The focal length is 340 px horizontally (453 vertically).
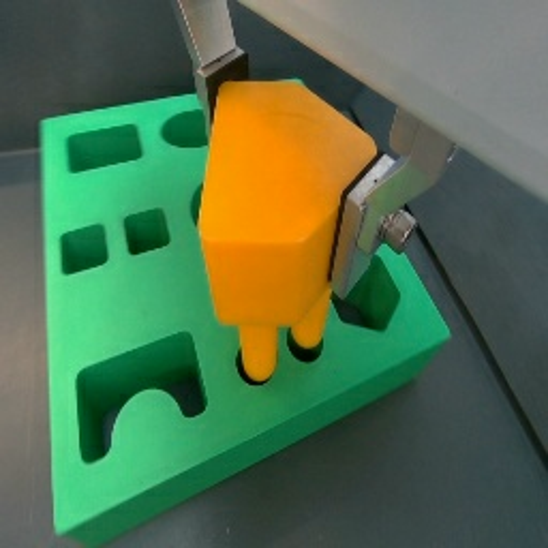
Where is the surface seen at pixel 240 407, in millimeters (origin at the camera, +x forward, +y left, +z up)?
(176, 14, -53)

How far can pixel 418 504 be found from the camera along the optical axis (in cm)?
21.2

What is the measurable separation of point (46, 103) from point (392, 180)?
1.076 feet

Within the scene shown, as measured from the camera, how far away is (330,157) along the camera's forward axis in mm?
119

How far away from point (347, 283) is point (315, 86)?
0.301 meters

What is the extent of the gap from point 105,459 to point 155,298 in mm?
70

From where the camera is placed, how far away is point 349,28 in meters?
0.073

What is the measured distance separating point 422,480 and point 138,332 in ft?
0.638

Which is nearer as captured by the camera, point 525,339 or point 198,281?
point 198,281

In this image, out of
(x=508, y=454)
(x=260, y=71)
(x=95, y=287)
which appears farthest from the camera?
(x=260, y=71)

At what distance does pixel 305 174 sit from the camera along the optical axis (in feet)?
0.375

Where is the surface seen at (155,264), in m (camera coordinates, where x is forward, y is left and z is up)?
(0.211, 0.071, 0.005)

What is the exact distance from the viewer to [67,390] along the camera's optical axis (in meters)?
0.170

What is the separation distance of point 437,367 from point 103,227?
25.7 centimetres

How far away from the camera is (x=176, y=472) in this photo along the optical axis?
15.9cm

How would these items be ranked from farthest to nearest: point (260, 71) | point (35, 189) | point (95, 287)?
point (260, 71)
point (35, 189)
point (95, 287)

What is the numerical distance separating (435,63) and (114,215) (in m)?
0.211

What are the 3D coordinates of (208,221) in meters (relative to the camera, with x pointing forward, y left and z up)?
(0.103, 0.018, 0.012)

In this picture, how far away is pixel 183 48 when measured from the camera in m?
0.318

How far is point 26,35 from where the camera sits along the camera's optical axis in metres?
0.274

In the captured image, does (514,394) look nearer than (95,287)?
No

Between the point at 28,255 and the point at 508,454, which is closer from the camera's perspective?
the point at 508,454

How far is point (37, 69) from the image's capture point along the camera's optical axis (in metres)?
0.288
